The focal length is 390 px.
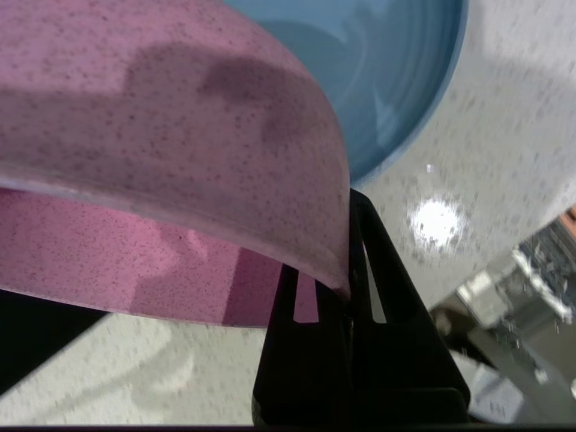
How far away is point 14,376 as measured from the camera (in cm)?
22.9

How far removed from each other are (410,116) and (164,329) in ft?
0.564

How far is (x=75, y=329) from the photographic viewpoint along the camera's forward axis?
0.729 feet

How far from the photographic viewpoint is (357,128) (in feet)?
0.636

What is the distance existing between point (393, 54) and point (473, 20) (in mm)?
46

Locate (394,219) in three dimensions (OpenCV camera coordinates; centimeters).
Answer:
(5.5, 0.2, 19.9)

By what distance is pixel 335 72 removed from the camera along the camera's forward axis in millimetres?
197

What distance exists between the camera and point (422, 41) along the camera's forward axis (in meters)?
0.178

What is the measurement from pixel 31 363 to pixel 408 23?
0.274m

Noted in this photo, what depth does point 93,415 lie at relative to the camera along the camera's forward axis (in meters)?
0.231

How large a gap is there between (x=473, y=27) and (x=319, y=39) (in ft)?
0.252

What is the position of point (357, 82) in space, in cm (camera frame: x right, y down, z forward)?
(3.4, -6.7, 19.4)

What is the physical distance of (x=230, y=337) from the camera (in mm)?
213

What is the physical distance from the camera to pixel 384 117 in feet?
0.613

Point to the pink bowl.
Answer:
(113,150)
